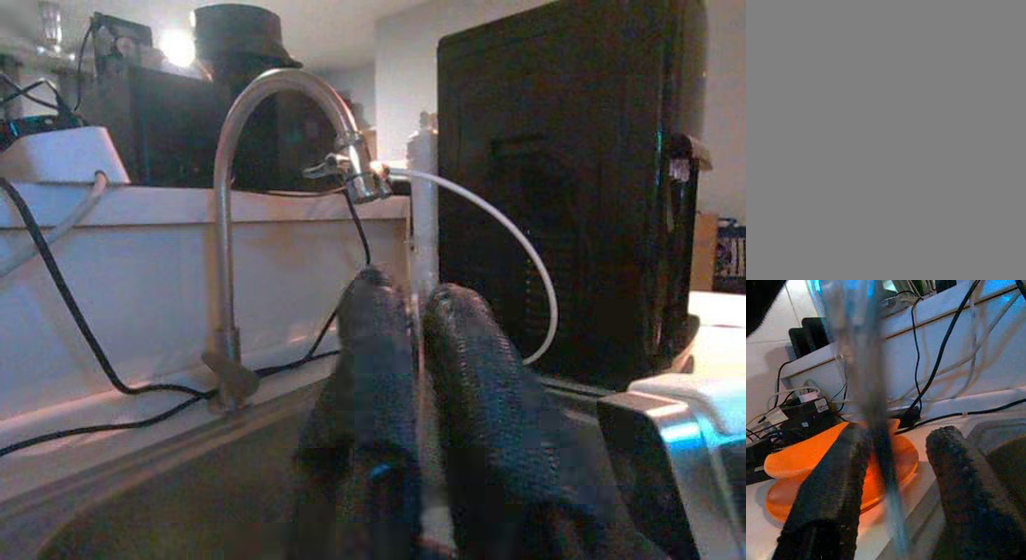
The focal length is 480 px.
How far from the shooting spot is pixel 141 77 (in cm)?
50.4

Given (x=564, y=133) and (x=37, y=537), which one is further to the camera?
(x=564, y=133)

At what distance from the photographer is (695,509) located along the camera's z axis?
0.112m

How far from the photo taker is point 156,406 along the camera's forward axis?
473 mm

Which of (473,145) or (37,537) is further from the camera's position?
(473,145)

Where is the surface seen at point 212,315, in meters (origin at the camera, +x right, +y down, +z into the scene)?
(-0.181, 0.034, 0.515)

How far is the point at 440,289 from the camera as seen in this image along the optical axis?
94 mm

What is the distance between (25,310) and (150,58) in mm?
307

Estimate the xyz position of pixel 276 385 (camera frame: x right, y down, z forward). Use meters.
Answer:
(-0.121, 0.121, 0.563)

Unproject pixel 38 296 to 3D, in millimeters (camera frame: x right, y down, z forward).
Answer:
(-284, 9, 390)

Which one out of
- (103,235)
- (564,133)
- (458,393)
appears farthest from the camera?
(564,133)

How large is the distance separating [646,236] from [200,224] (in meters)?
0.479

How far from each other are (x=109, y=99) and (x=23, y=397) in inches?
12.98

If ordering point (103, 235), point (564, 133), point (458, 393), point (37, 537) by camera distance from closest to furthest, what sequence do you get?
point (458, 393) → point (37, 537) → point (103, 235) → point (564, 133)

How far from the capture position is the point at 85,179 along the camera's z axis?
0.378 m

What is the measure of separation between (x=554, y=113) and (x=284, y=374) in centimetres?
44.8

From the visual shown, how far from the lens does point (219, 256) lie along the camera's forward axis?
18.78 inches

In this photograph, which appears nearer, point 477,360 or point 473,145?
point 477,360

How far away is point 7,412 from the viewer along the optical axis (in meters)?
0.390

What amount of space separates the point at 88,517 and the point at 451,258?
0.498 metres

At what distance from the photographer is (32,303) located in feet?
1.267

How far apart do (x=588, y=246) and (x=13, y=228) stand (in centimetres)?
55.8

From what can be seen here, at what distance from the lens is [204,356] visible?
44.4 centimetres
